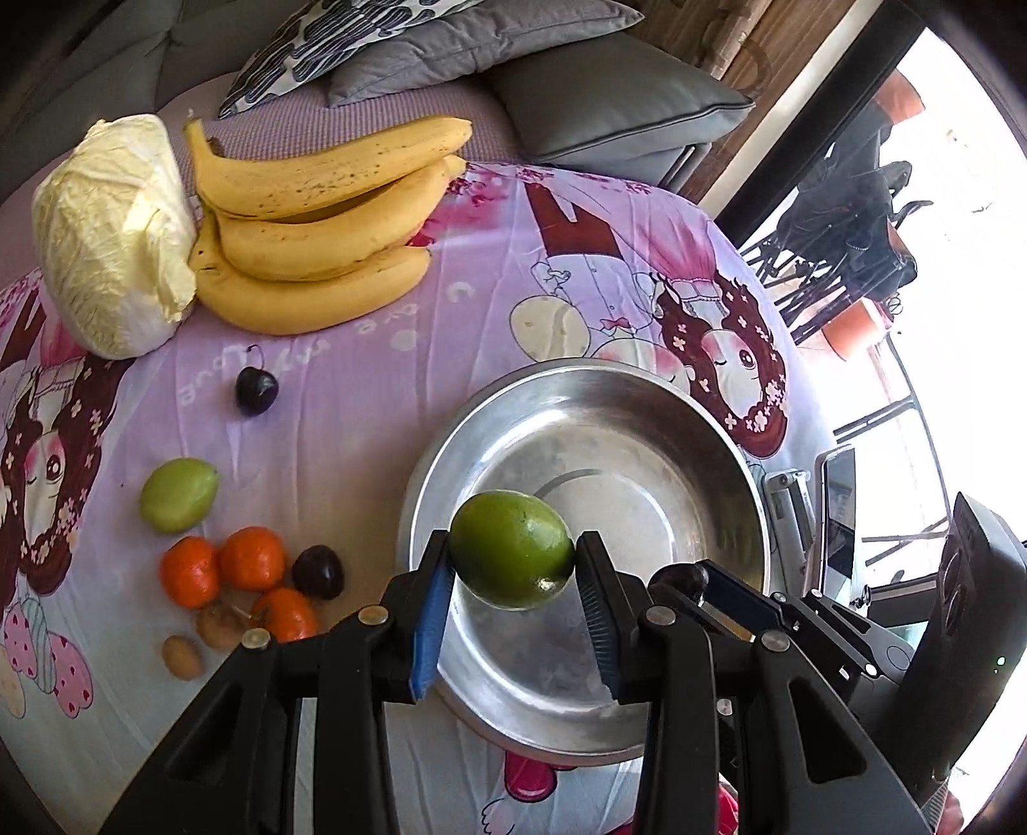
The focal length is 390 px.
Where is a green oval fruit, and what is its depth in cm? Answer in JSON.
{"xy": [511, 549], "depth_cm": 10.3}
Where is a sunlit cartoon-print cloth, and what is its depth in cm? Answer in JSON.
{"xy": [547, 265], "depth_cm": 30.1}
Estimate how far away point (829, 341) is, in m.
1.263
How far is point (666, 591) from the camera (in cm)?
15.1
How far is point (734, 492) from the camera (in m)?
0.243
